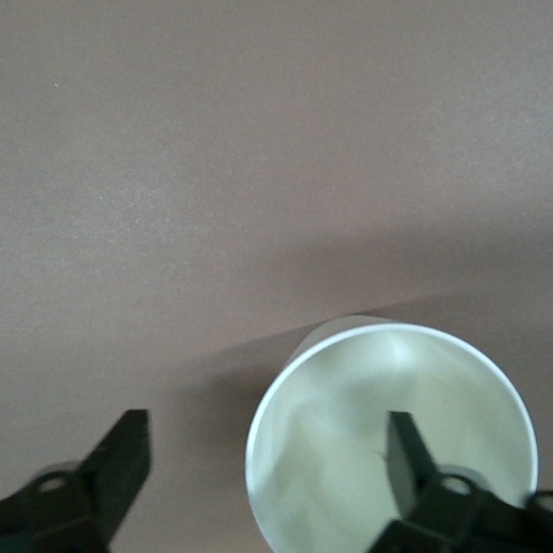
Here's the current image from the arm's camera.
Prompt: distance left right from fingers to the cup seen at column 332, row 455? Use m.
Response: Right 0.025 m

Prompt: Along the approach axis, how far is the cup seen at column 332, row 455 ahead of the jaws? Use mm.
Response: Around 30 mm

